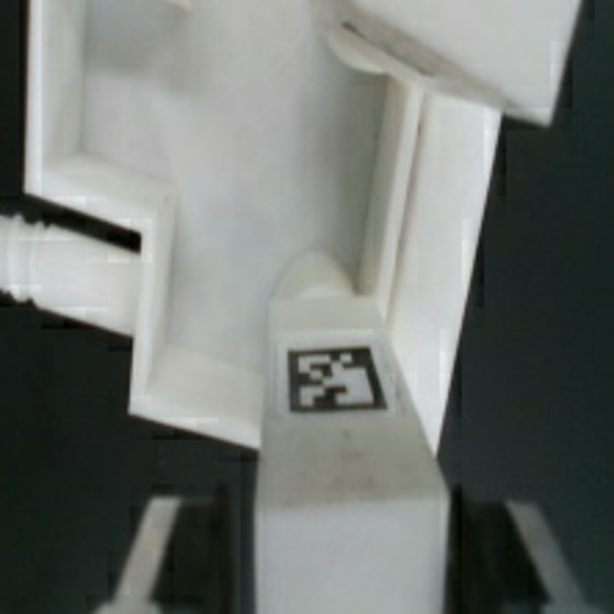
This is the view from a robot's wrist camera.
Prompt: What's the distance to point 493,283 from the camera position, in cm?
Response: roughly 16.1 cm

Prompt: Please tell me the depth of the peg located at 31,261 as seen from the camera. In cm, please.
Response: roughly 13.0 cm

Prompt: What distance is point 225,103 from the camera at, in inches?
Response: roughly 5.6 in

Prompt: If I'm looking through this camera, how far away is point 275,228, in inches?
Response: roughly 5.9 in

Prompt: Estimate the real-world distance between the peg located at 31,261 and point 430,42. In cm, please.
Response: roughly 12.2 cm

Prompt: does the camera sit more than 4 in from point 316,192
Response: yep

